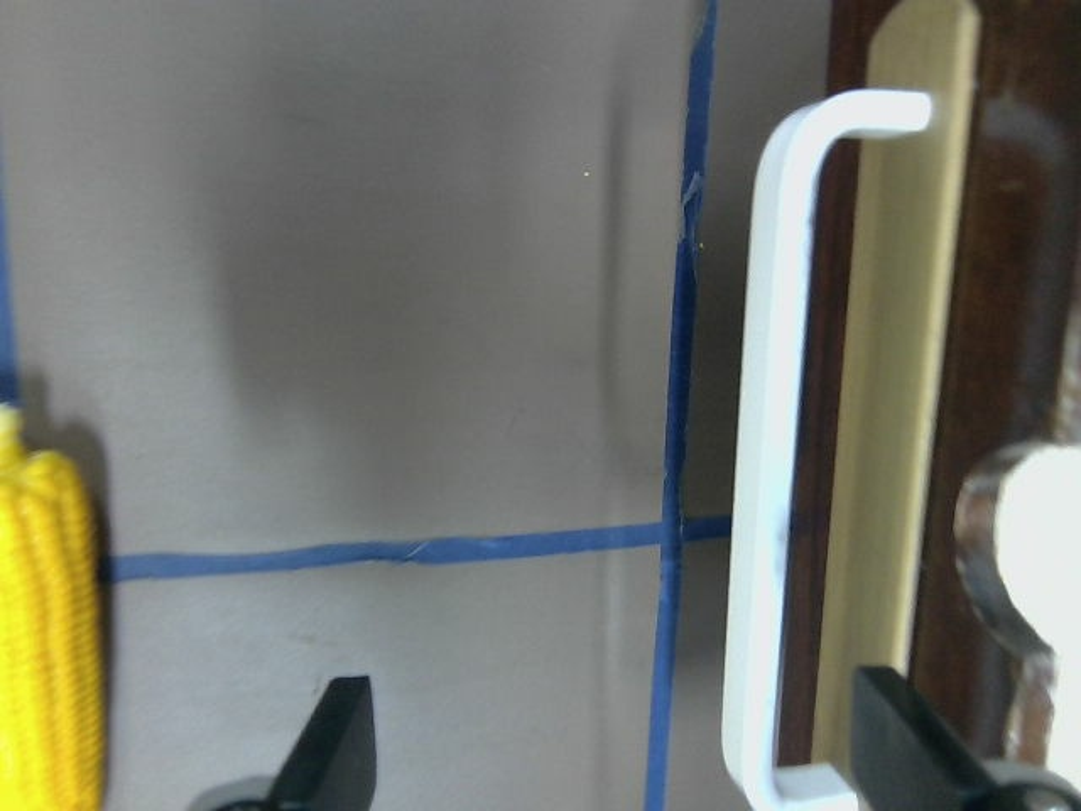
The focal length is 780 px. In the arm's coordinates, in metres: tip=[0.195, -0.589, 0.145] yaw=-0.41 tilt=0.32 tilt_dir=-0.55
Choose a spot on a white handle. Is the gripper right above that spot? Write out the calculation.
White handle: pixel (862, 114)
Spot straight below the gripper: (456, 499)
Gap right in the picture ~ 0.054 m
Gap up in the picture ~ 0.114 m
Picture right, in the arm's axes = (cos(yaw), sin(yaw)) = (cos(-0.41), sin(-0.41)) = (0.917, -0.399)
Picture up, in the arm's axes = (-sin(yaw), cos(yaw)) = (0.399, 0.917)
Move = gap right * picture right + gap up * picture up = 0.054 * (0.917, -0.399) + 0.114 * (0.399, 0.917) = (0.095, 0.083) m
New position = tip + move = (0.195, -0.589) + (0.095, 0.083) = (0.290, -0.506) m
Distance to move = sqrt(0.095**2 + 0.083**2) = 0.126 m
Lined up (within 0.02 m)? 0.126 >= 0.02, so no
